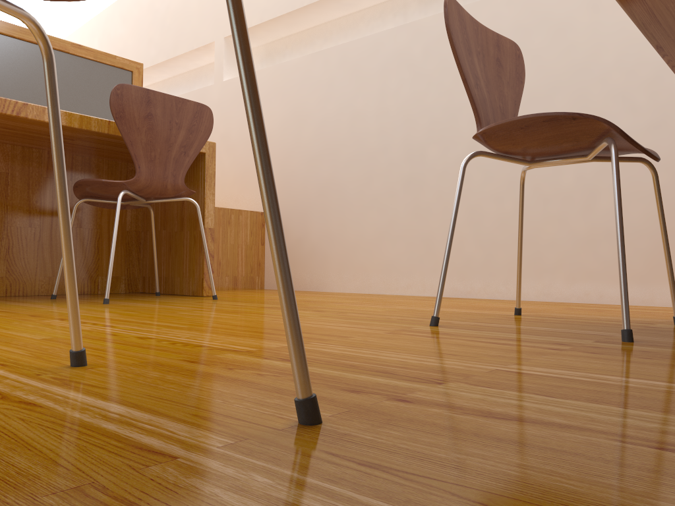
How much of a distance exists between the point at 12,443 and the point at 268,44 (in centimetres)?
343

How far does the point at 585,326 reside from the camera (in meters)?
1.20

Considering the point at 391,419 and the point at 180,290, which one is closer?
the point at 391,419

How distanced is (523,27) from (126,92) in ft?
4.87

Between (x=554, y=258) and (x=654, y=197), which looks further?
(x=554, y=258)

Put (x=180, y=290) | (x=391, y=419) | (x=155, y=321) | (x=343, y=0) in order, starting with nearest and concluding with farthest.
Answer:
(x=391, y=419), (x=155, y=321), (x=180, y=290), (x=343, y=0)

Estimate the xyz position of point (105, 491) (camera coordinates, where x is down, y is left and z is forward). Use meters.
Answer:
(0.12, 0.12, 0.29)

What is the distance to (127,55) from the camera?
13.6 ft

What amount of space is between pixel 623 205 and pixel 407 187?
0.89 m

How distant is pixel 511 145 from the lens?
45.6 inches

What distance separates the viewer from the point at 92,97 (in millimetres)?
2438

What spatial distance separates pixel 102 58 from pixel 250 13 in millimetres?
1103

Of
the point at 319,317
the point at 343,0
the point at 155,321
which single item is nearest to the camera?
the point at 155,321

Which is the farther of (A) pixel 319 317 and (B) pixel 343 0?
(B) pixel 343 0

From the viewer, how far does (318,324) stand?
46.7 inches

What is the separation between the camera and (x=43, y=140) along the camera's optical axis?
81.2 inches

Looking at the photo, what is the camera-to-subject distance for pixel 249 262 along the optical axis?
10.1 ft

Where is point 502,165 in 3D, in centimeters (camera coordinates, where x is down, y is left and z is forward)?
(-34, -65, 229)

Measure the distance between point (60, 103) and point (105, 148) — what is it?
0.34 m

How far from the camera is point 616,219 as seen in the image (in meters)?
0.99

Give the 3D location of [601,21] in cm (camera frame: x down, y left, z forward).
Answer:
(-82, -93, 206)

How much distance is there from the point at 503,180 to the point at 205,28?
7.25ft

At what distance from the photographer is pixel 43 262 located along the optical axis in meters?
2.24
